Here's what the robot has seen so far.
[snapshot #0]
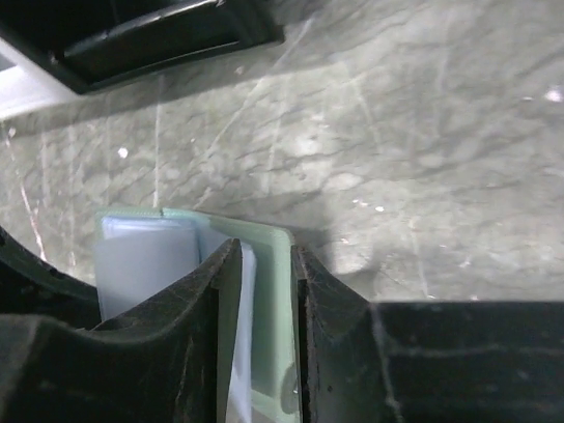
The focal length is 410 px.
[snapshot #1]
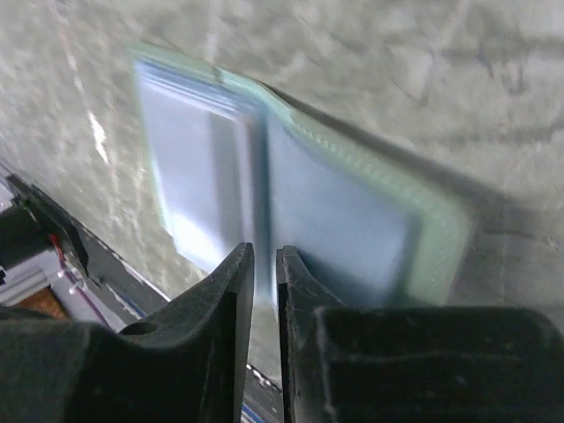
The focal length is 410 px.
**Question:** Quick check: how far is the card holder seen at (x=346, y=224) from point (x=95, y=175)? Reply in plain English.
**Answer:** The distance of the card holder seen at (x=346, y=224) from point (x=95, y=175) is about 23.4 cm.

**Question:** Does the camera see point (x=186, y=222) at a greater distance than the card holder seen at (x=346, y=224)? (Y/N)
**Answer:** Y.

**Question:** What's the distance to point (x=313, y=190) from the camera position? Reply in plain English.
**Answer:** From the lens, point (x=313, y=190) is about 13.3 cm away.

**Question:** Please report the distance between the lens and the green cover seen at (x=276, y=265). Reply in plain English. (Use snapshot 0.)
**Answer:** The range from the camera to the green cover seen at (x=276, y=265) is 20.3 cm.

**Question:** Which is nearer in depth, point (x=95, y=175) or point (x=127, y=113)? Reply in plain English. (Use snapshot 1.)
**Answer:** Comparing how far point (x=95, y=175) and point (x=127, y=113) are from the camera, the nearer is point (x=127, y=113).

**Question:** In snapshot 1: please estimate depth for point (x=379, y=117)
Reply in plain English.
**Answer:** The camera sees point (x=379, y=117) at a depth of 10.8 cm.

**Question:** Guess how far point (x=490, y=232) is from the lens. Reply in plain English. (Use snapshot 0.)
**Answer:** Point (x=490, y=232) has a depth from the camera of 16.8 cm.

